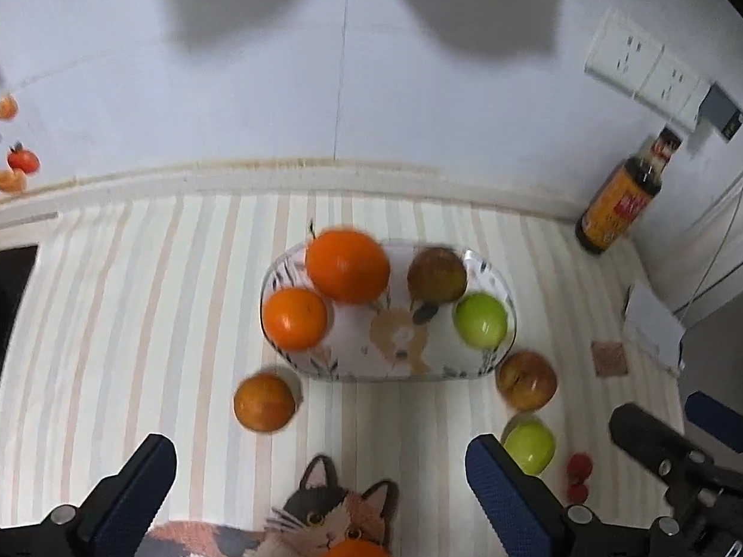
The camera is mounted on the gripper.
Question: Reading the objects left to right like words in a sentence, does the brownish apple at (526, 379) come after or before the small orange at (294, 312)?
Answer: After

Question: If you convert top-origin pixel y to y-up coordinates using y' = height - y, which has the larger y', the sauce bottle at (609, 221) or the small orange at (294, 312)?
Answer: The sauce bottle

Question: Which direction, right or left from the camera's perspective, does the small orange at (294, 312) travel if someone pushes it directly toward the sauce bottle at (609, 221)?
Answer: Right

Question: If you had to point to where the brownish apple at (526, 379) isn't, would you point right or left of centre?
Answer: Left

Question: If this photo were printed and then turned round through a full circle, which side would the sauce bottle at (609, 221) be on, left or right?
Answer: Right

